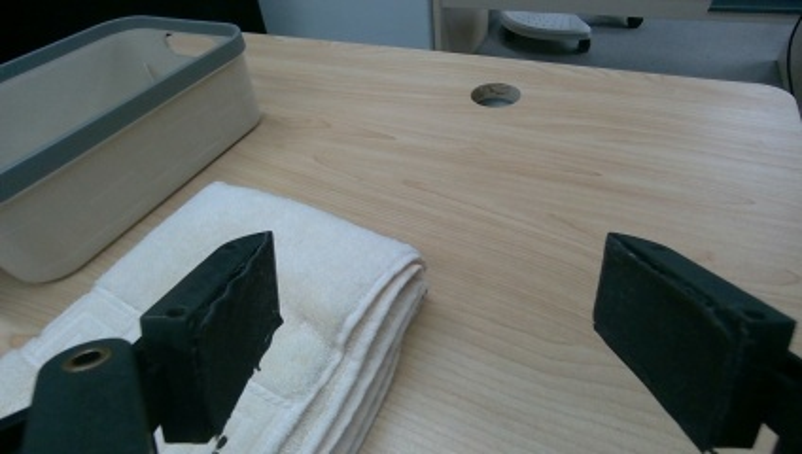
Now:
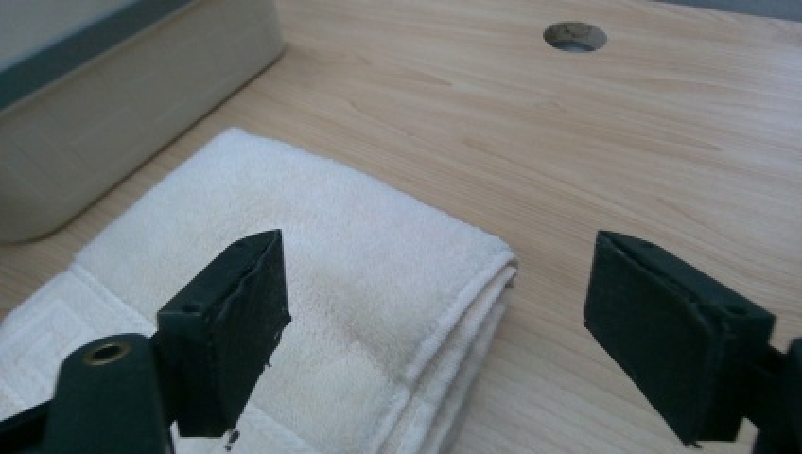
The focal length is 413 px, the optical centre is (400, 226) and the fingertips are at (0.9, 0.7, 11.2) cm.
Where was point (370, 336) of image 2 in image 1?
[312, 316]
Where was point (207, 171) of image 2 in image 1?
[196, 212]
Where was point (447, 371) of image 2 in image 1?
[367, 336]
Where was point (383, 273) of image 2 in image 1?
[322, 273]
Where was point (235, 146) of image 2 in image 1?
[217, 194]
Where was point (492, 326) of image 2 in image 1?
[405, 309]
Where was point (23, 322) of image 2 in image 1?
[59, 328]
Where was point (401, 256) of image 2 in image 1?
[337, 261]
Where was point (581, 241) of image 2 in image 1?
[491, 250]
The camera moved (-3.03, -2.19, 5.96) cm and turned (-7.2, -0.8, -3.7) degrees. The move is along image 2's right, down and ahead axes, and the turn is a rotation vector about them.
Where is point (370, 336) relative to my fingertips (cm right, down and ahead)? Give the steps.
Same point in image 1: (312, 316)
Lens distortion: small
Corrected for the turn = (312, 316) rotated by (7.2, 0.8, 3.7) degrees = (316, 257)
Parallax in y = 257 - 336 = -79 px
Pixels from centre = 257 - 226 = 31 px
Depth = (focal length * move down - pixels from centre * move ahead) / parallax = (413 * (-2.19) - 31 * 5.96) / (-79) = (-904.47 - 184.76) / (-79) = -1089.23 / (-79) = 13.8 cm
Right of the camera = (x - centre x) * depth / focal length = (370 - 400) * 13.8 / 413 = -1.0 cm
Down from the camera = (y - centre y) * depth / focal length = (336 - 226) * 13.8 / 413 = 3.7 cm
Offset = (right, down, depth) - fingertips = (-1.0, 3.7, 13.8) - (0.9, 0.7, 11.2) = (-1.9, 3.0, 2.6) cm
Is that point where the fingertips would close? no
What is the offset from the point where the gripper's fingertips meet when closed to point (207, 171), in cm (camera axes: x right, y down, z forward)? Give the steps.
Same point in image 1: (196, 212)
Lens distortion: small
Corrected for the turn = (196, 212) rotated by (7.2, 0.8, 3.7) degrees = (203, 147)
Parallax in y = 147 - 171 = -24 px
Pixels from centre = 147 - 226 = -79 px
Depth = (focal length * move down - pixels from centre * move ahead) / parallax = (413 * (-2.19) - (-79) * 5.96) / (-24) = (-904.47 - (-470.84)) / (-24) = -433.63 / (-24) = 18.1 cm
Right of the camera = (x - centre x) * depth / focal length = (207 - 400) * 18.1 / 413 = -8.5 cm
Down from the camera = (y - centre y) * depth / focal length = (171 - 226) * 18.1 / 413 = -2.4 cm
Offset = (right, down, depth) - fingertips = (-8.5, -2.4, 18.1) - (0.9, 0.7, 11.2) = (-9.4, -3.1, 6.9) cm
Is that point where the fingertips would close? no
